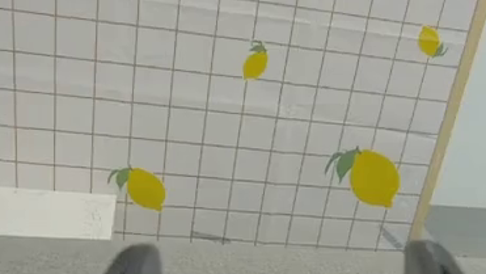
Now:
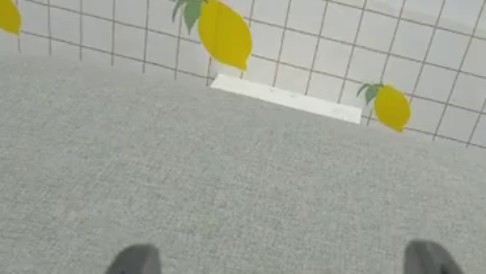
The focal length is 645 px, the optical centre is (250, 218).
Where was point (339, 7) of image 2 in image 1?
[69, 99]
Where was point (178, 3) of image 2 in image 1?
out of view
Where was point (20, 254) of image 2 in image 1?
out of view
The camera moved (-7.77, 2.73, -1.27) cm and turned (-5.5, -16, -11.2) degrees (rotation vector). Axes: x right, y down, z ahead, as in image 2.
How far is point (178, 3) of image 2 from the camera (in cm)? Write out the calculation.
Same point in image 1: out of view, so can't triangulate
Estimated depth ~ 90.5 cm
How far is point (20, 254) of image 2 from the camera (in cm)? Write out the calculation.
Same point in image 1: out of view, so can't triangulate
Estimated depth ~ 26.9 cm
